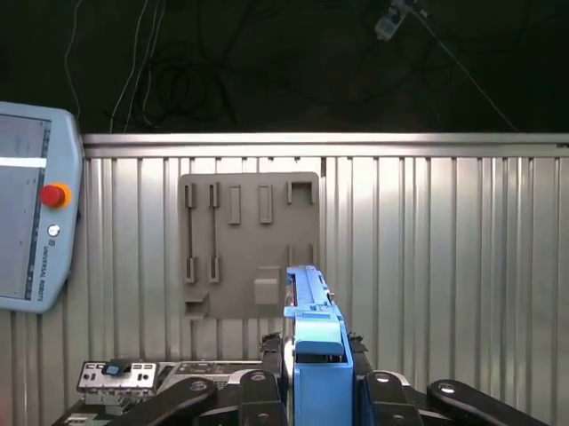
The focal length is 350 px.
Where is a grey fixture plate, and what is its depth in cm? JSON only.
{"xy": [250, 240], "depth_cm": 52.5}
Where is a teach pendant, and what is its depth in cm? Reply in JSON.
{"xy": [31, 214], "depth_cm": 49.8}
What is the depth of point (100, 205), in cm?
53.0
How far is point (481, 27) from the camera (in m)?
1.349
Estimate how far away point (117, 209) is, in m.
0.531
